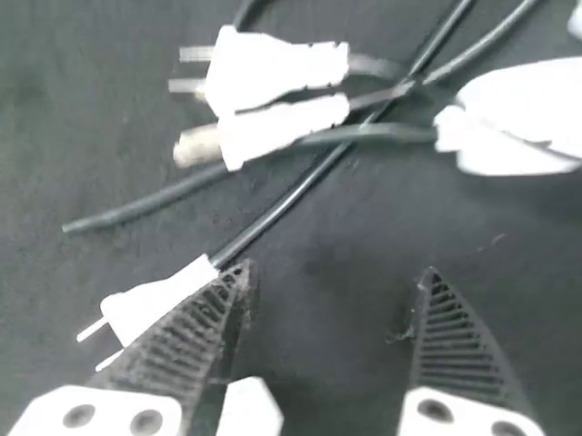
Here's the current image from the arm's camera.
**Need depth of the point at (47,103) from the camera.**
5.5 in

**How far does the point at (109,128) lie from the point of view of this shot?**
5.5 in

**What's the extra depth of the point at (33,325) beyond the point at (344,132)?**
1.0 in

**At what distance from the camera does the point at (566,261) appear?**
5.4 in

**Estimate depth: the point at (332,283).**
5.6 in

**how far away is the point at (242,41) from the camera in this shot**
5.0 in

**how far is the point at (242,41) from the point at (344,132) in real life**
1.7 in

